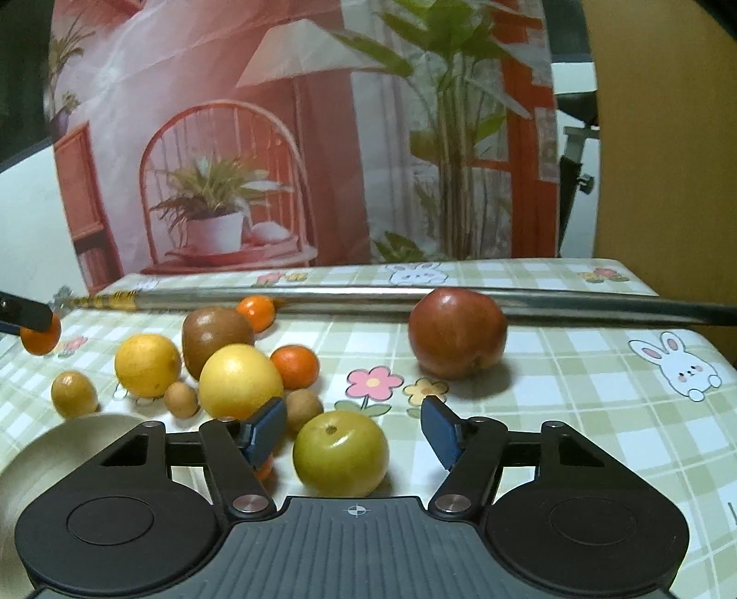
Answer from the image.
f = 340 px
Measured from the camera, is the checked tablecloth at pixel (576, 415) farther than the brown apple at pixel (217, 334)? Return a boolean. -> false
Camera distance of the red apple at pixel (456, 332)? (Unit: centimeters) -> 21.6
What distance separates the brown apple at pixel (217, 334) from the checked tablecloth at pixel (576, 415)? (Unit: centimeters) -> 25.8
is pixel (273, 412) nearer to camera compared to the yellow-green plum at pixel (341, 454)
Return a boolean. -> true
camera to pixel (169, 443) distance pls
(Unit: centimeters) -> 8.1
